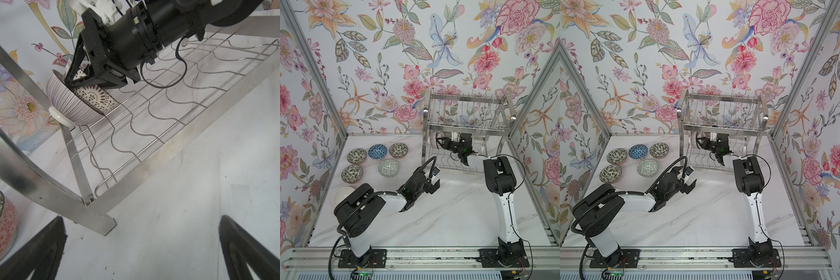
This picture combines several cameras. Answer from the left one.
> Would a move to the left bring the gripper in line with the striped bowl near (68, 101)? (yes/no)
Yes.
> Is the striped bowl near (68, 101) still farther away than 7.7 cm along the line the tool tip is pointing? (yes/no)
Yes.
